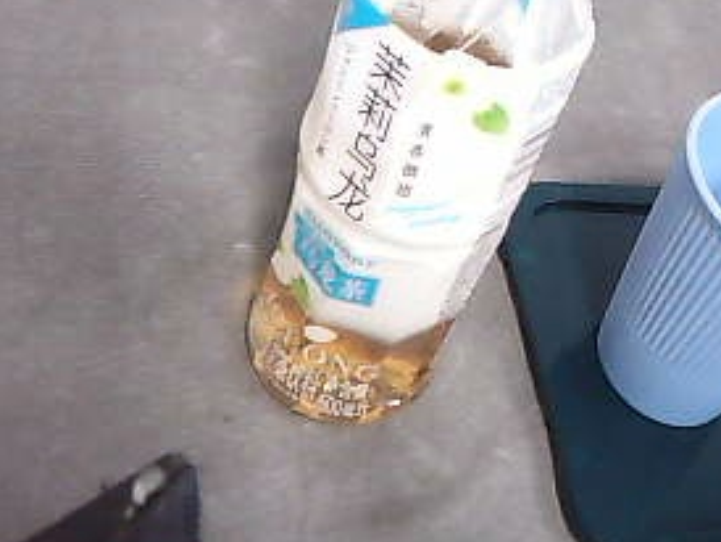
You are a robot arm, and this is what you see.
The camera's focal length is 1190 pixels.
[INFO] camera range to the pale tea bottle at pixel <422, 156>: 11.6 inches
[INFO] Euclidean the spot at pixel <146, 514>–the pale tea bottle at pixel <422, 156>: 7.5 inches
[INFO] straight-line distance the spot at pixel <38, 424> to the spot at pixel <114, 148>: 4.3 inches
